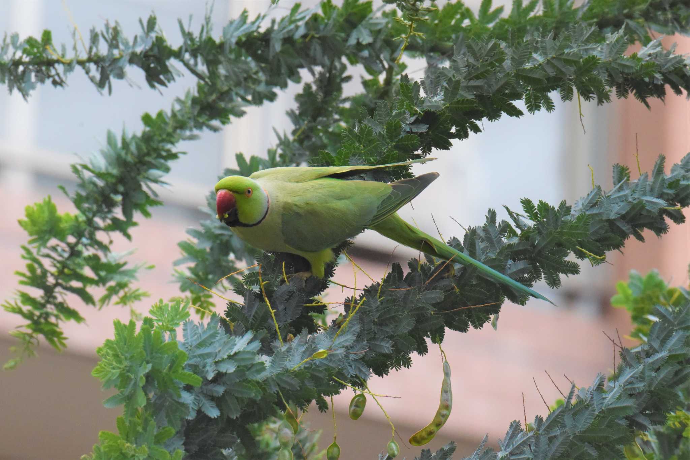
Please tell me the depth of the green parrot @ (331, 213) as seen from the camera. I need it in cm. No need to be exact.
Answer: Roughly 95 cm.
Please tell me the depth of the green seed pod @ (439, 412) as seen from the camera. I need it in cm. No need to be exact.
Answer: Roughly 89 cm.
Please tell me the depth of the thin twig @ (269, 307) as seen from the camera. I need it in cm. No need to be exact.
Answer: Roughly 86 cm.
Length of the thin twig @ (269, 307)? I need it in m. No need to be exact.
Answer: Maybe 0.07 m.
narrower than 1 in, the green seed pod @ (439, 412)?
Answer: Yep.
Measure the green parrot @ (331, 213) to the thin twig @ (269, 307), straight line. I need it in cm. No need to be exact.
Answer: approx 13 cm
